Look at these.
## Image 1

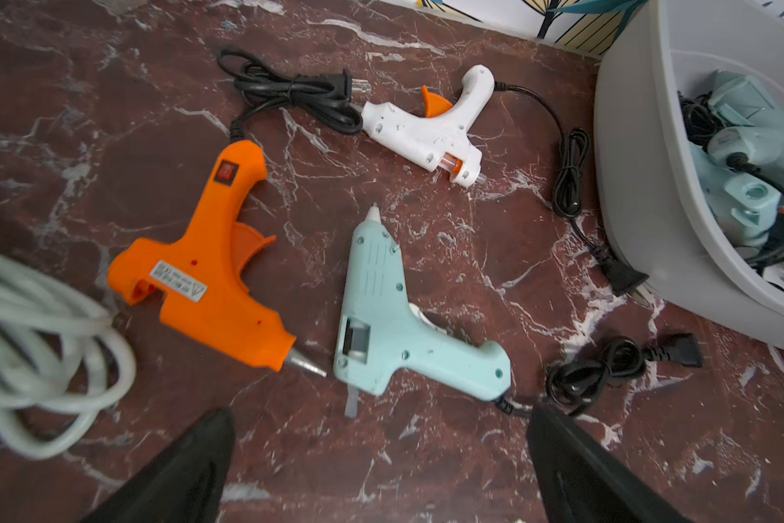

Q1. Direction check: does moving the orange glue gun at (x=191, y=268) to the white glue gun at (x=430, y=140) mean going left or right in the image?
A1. right

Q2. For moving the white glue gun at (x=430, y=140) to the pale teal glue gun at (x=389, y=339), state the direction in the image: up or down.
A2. down

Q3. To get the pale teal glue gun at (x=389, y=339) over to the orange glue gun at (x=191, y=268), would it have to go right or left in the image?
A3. left

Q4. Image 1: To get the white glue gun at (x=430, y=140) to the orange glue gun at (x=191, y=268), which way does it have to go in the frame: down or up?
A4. down

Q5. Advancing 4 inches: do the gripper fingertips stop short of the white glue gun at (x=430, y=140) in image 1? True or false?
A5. True

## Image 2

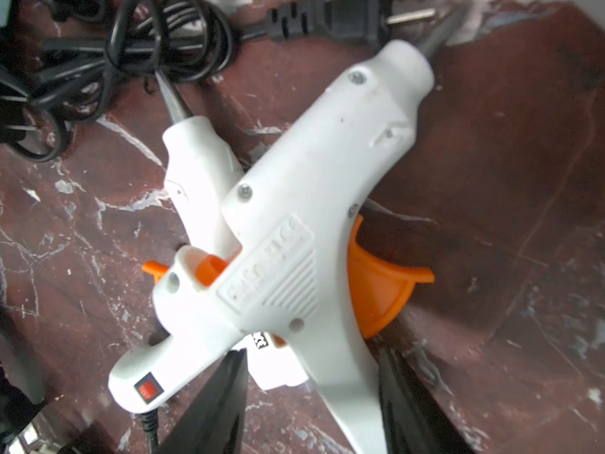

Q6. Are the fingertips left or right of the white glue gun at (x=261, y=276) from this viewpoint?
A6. right

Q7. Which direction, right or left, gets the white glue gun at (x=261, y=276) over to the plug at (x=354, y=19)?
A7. right

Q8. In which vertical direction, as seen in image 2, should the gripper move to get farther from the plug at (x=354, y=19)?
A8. down

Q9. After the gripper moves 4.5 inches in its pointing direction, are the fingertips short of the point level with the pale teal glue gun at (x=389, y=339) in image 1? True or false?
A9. False

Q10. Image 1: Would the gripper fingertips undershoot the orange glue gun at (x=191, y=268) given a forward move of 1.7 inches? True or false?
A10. True

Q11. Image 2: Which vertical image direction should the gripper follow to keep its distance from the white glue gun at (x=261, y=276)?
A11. down

